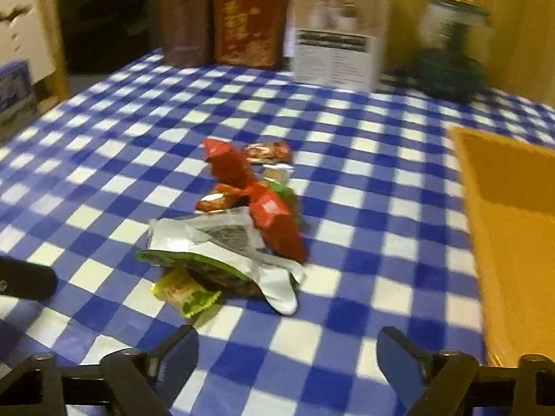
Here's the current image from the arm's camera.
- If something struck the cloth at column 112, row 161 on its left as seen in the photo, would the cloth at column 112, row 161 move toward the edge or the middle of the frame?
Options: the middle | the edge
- the middle
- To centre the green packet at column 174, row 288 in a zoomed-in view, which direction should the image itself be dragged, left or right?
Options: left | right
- right
